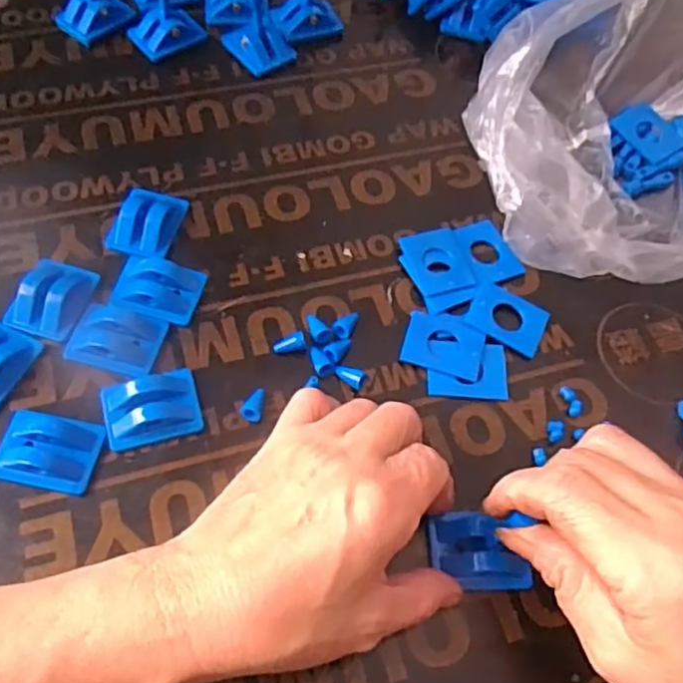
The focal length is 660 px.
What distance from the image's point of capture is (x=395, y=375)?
1.121ft

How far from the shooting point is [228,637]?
21.4cm

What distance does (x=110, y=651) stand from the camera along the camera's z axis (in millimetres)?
208

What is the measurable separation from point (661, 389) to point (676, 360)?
0.070 ft

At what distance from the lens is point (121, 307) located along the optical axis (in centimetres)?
33.7

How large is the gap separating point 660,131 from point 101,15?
38.3 centimetres

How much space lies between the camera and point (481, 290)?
368 millimetres

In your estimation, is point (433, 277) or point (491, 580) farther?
point (433, 277)

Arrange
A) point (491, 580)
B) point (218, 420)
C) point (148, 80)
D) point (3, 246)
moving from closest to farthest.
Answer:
point (491, 580), point (218, 420), point (3, 246), point (148, 80)

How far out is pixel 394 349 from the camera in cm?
34.9

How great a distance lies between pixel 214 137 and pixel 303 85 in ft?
0.253

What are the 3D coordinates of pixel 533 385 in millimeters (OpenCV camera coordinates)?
(100, 23, 345)

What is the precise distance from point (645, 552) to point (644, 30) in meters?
0.337

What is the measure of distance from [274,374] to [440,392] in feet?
0.281

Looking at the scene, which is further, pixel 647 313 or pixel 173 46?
pixel 173 46

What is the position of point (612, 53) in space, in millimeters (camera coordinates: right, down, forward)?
(168, -178, 420)

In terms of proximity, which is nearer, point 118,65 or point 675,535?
point 675,535

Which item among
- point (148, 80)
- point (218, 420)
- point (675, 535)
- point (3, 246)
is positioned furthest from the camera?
point (148, 80)

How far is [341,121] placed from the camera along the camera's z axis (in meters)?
0.435

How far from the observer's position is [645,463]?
25.4 cm

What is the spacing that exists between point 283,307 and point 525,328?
132mm

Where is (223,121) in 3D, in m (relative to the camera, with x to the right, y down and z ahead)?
(-0.076, -0.141, 0.425)

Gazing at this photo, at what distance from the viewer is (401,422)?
271mm
